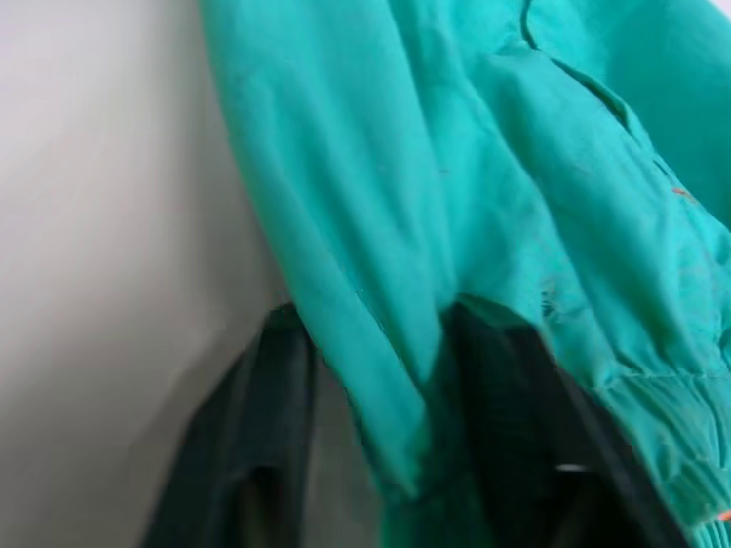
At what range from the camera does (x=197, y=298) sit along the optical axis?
9.2cm

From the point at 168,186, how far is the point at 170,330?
0.098ft

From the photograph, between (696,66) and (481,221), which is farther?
(696,66)

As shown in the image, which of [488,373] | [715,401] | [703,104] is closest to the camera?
[488,373]

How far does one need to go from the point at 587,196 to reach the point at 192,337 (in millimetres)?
95

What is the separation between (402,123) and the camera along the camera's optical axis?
0.314 feet

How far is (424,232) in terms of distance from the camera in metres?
0.09

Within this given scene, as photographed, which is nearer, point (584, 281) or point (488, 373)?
point (488, 373)

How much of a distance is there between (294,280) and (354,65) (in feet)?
0.15

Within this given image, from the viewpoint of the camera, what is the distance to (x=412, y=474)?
0.255 ft

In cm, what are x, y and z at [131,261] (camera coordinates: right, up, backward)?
(-4.5, 0.2, -9.0)

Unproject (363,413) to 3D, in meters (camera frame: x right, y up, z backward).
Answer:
(0.000, -0.023, -0.077)

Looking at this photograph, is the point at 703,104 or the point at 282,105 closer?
the point at 282,105

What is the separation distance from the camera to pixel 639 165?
12.3 cm

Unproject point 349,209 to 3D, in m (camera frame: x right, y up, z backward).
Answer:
(-0.003, 0.012, -0.086)

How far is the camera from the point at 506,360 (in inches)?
2.79

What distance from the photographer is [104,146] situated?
0.320 feet

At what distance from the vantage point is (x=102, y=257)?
3.57 inches

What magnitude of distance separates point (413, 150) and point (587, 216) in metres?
0.05

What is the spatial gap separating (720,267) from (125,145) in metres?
0.15

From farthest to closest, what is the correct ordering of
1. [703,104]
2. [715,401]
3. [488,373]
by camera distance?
[703,104] → [715,401] → [488,373]

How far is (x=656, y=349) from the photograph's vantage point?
0.11 metres

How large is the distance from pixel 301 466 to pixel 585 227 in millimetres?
86
